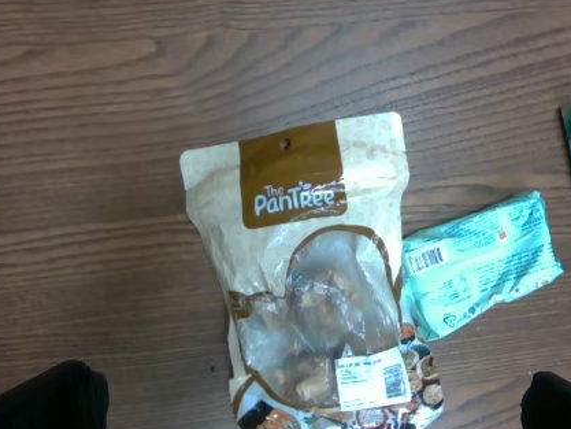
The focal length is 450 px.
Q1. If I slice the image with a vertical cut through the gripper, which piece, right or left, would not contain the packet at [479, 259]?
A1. left

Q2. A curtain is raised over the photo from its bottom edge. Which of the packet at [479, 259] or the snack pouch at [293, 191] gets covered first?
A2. the packet

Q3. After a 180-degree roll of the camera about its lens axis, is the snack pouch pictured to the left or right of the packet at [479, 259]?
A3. right

